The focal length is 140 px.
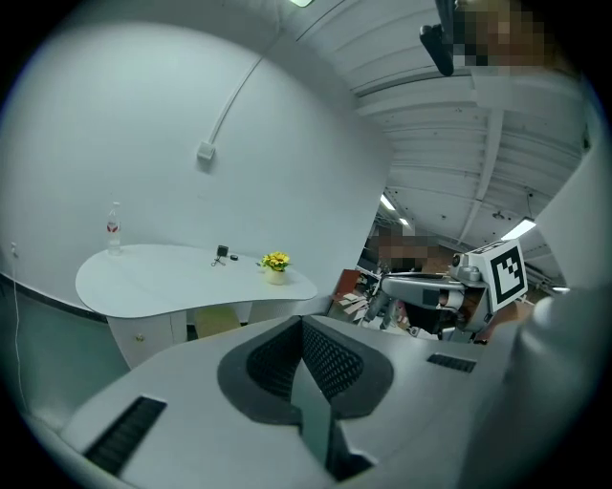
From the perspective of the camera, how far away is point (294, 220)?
1163 millimetres

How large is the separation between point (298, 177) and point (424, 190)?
275.1cm

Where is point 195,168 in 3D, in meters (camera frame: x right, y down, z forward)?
(-0.622, -0.428, 0.661)

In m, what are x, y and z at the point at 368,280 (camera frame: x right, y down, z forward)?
(1.873, 1.090, 3.910)

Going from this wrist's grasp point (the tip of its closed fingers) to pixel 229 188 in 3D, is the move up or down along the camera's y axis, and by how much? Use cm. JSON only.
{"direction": "up", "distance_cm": 39.4}

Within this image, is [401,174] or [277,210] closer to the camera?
[277,210]

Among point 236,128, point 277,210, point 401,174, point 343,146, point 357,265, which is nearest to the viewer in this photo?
point 236,128

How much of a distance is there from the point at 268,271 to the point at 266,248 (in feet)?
1.225

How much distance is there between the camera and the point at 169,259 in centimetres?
55.9

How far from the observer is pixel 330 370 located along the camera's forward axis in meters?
0.069

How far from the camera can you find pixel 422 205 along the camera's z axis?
123.61 inches

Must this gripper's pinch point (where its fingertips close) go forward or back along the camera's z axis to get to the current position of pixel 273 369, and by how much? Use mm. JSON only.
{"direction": "back", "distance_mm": 40}

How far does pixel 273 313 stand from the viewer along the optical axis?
2.501ft

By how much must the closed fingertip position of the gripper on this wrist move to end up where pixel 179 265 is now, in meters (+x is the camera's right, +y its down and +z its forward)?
(-0.599, 0.052, 0.448)

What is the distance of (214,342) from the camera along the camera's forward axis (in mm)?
64

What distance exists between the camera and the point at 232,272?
0.704 m

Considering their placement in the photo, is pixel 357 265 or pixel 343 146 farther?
pixel 357 265

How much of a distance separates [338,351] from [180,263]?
802mm

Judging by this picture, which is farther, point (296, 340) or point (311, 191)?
point (311, 191)

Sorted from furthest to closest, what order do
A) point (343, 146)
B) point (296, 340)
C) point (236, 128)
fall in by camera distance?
point (343, 146) > point (236, 128) > point (296, 340)

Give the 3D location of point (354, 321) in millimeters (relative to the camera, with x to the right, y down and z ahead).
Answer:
(592, 927, 1526)

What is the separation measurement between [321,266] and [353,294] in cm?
64.2

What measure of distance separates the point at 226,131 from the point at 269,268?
2.832 ft

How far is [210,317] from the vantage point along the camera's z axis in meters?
0.713

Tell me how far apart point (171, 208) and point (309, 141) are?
42.07 inches

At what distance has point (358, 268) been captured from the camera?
12.773 feet

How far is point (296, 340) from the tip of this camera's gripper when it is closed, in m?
0.028
